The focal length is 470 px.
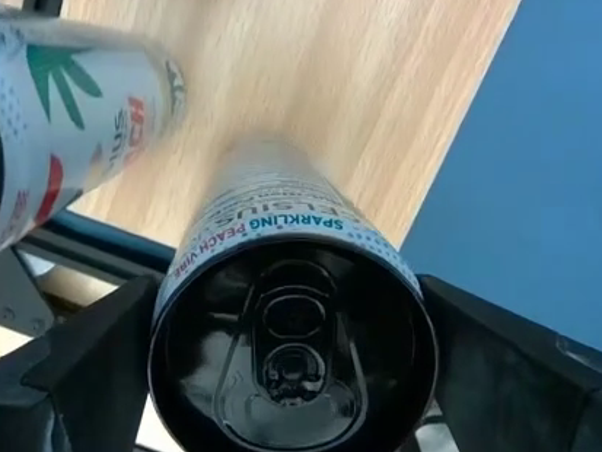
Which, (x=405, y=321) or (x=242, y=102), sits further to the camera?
(x=242, y=102)

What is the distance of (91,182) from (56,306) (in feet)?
0.65

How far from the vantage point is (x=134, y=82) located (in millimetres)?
145

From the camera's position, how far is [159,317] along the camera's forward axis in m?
0.08

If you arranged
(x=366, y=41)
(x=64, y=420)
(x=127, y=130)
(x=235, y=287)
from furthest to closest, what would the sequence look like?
1. (x=366, y=41)
2. (x=127, y=130)
3. (x=235, y=287)
4. (x=64, y=420)

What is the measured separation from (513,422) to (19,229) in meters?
0.10

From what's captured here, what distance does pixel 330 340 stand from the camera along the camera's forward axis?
8.9 cm

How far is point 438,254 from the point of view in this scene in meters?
0.28

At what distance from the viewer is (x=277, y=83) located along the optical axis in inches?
8.45

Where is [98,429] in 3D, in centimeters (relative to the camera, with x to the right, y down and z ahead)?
(-3.1, 3.1, 6.8)

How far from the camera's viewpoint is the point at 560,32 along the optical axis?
25.2cm

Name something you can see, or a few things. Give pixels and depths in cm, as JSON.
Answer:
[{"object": "slim white sparkling can", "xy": [295, 344], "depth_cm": 8.8}]

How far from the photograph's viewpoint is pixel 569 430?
0.215ft

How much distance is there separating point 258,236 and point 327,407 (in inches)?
1.37

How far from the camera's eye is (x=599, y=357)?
0.07 meters

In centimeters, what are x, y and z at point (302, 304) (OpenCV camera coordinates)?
(0.0, 1.4, 8.8)

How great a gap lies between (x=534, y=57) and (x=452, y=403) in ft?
0.72

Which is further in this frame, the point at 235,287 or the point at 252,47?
the point at 252,47
